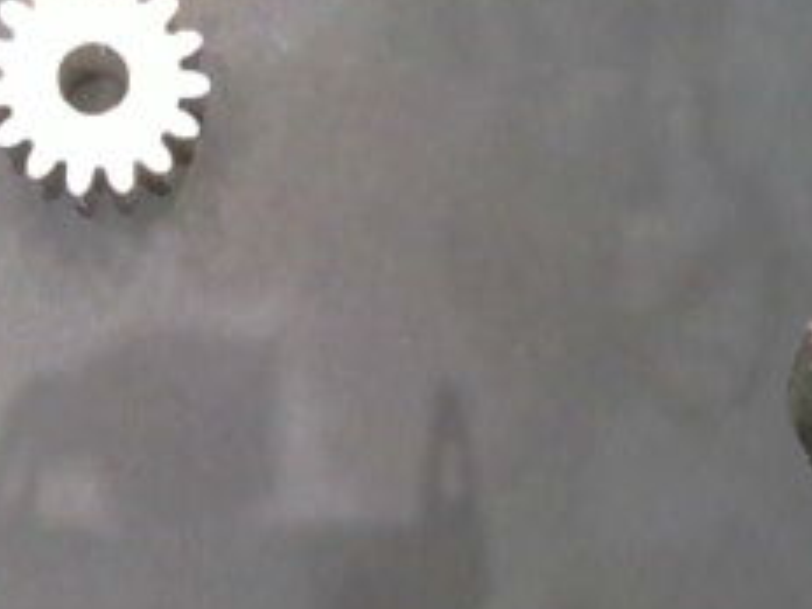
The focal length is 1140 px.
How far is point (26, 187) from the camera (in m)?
0.274
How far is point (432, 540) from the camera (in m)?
0.286
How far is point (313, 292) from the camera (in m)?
0.280
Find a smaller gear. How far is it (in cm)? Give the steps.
Position in the image: (96, 92)
Opposite edges: (12, 39), (196, 131)
Size in the image = √((196 - 12)² + (131 - 39)²) = 206 px
Actual size ≈ 4.4 cm
Distance from the camera = focal length · actual size / size in the image = 1140 · 4.4 / 206 = 24.3 cm
